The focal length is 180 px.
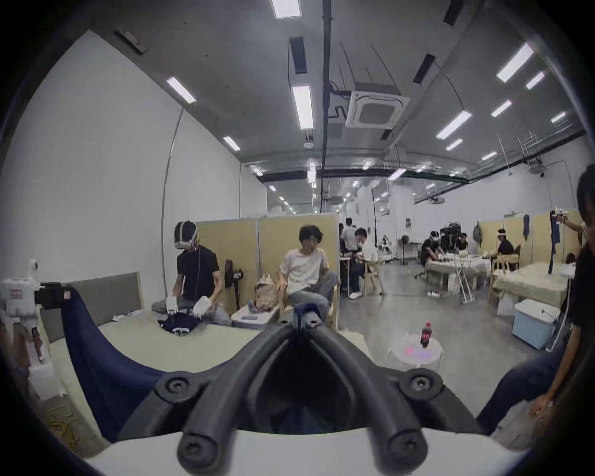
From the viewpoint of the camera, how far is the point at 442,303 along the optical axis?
211.6 cm

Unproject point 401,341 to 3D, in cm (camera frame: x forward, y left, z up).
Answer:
(85.9, -65.2, -64.5)

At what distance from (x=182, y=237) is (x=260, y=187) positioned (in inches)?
192.40

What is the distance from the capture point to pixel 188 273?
1410mm

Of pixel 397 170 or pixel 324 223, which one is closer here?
pixel 324 223

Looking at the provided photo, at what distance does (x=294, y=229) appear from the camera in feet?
6.978

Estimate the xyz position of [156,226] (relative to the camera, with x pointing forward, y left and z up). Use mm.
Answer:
(1602, 1626, 140)

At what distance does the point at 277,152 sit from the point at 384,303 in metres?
7.330

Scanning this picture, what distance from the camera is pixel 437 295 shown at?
97.07 inches

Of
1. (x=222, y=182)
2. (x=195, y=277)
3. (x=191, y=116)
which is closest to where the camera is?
(x=195, y=277)

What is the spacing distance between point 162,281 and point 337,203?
6.986 m

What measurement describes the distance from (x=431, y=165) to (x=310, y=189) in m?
6.208

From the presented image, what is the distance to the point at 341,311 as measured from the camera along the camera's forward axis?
101.19 inches

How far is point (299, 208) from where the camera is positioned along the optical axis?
301.45 inches

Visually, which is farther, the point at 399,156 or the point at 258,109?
the point at 399,156

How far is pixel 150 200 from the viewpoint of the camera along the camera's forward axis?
4.930ft

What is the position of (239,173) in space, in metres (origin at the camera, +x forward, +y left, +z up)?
(4.031, 1.429, 1.596)

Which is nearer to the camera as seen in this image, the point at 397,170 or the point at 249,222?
the point at 249,222

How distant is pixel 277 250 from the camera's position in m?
2.169

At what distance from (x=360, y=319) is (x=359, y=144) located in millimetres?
7413

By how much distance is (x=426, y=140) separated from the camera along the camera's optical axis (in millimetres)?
5346

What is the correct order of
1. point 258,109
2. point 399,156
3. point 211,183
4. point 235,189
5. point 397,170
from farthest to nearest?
point 399,156 > point 397,170 > point 258,109 > point 235,189 > point 211,183

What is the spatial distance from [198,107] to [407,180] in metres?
8.841
